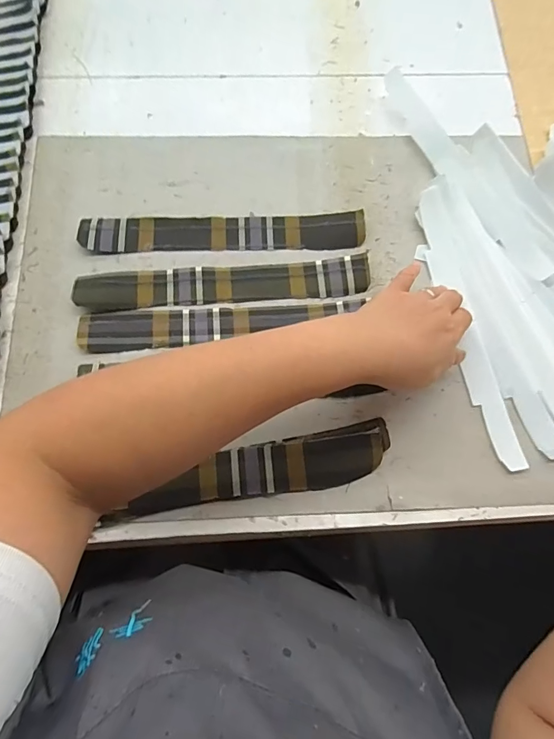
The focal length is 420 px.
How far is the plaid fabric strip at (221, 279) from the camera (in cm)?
37.9
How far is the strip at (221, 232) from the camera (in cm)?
39.7
